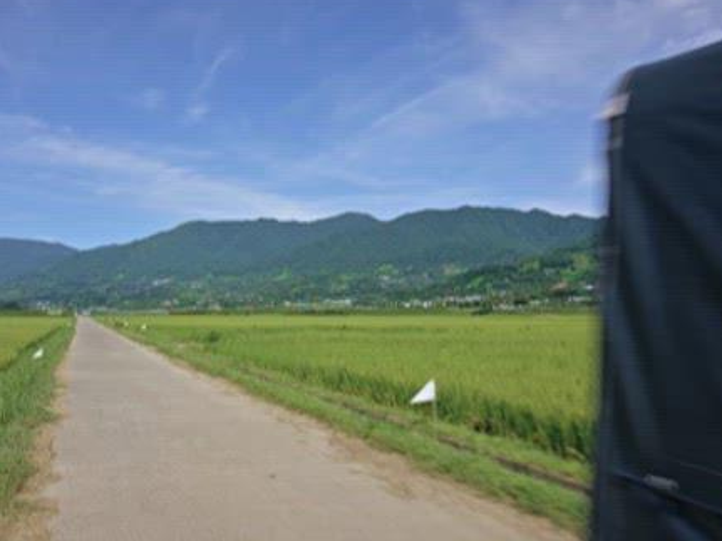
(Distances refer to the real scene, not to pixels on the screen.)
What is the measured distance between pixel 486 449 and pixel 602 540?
7140 mm

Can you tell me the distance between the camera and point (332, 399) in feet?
52.0

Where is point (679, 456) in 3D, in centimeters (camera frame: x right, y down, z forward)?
(95, 56, 253)

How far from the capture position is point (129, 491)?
24.9 ft

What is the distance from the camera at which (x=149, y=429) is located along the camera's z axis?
1177 cm

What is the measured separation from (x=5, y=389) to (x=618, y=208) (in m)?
15.3

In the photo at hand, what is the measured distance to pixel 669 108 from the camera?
2694 mm

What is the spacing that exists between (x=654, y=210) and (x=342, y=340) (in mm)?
29354

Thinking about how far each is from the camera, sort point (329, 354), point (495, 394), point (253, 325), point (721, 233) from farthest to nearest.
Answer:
point (253, 325)
point (329, 354)
point (495, 394)
point (721, 233)

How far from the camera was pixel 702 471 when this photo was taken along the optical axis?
2.44 meters

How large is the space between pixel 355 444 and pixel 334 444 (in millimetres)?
278

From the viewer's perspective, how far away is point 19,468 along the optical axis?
27.5 ft

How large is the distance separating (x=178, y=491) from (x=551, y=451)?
4.74 meters

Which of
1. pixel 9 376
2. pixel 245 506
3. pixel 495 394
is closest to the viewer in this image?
pixel 245 506

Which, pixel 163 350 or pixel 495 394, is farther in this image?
pixel 163 350

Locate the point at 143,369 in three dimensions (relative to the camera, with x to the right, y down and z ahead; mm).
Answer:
(-6443, 2925, 24256)

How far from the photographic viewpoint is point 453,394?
1318cm

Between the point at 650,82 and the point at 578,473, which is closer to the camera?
the point at 650,82

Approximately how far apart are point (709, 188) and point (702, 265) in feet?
0.74

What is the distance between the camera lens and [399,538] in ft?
19.6

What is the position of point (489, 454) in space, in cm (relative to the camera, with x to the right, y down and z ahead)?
(146, 210, 954)

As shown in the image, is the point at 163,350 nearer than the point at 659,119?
No

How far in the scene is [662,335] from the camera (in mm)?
2602
